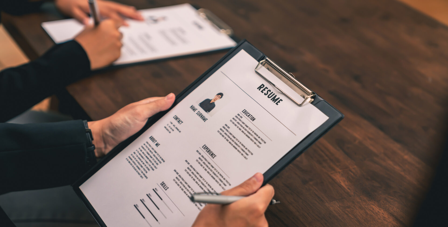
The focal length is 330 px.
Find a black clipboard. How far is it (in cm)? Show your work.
Pixel: (204, 16)
Opposite edges: (55, 43), (231, 28)
Apparent span = √((231 - 55)² + (43 - 28)²) = 177 px
Physical span ≈ 32.3 cm
Distance = focal length · physical span / apparent span = 330 · 32.3 / 177 = 60.2 cm
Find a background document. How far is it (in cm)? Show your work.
Pixel: (156, 33)
Opposite edges: (45, 31), (235, 43)
Apparent span = √((235 - 45)² + (43 - 31)²) = 190 px
Physical span ≈ 32.8 cm
Distance = focal length · physical span / apparent span = 330 · 32.8 / 190 = 57.0 cm
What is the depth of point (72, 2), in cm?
56.9
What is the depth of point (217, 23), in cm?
59.6
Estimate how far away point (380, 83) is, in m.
0.526
